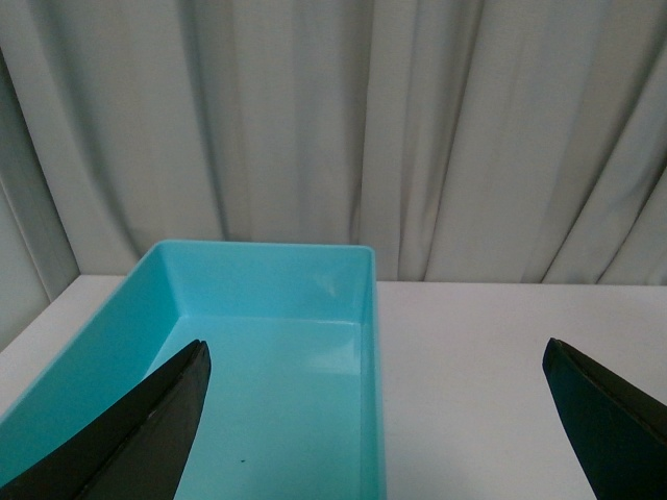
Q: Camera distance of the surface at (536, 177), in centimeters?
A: Somewhere near 46.0 centimeters.
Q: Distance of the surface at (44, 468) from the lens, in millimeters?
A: 61 millimeters or so.
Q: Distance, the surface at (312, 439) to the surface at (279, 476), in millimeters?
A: The distance is about 41 millimeters.
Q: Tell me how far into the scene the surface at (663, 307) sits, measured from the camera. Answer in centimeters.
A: 52.0 centimeters from the camera.
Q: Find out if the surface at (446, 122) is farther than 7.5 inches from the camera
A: Yes
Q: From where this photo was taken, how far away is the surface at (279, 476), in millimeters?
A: The surface at (279, 476) sits about 328 millimeters away.
